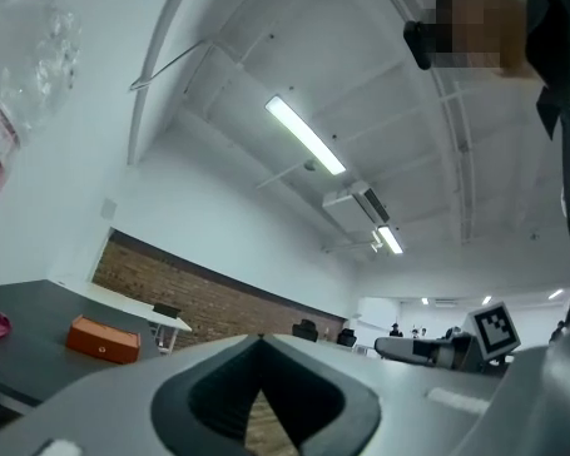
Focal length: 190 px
Operator: Which one is farther, camera-wise: point 267,322 or the orange box at 103,340?
a. the orange box at 103,340
b. point 267,322
Robot: b. point 267,322
Operator: Which one is farther, camera-wise: point 416,184 or point 174,292?
a. point 416,184
b. point 174,292
Robot: a. point 416,184
Operator: Which one is farther, camera-wise: point 337,140 or point 132,97?
a. point 132,97
b. point 337,140
Robot: b. point 337,140
Operator: More than 1 m between the camera and point 287,120?
a. Yes
b. No
Robot: a. Yes
Operator: At what distance from the camera does point 117,252 appear?
a. 3.7 m
b. 1.6 m
c. 2.5 m
Robot: b. 1.6 m
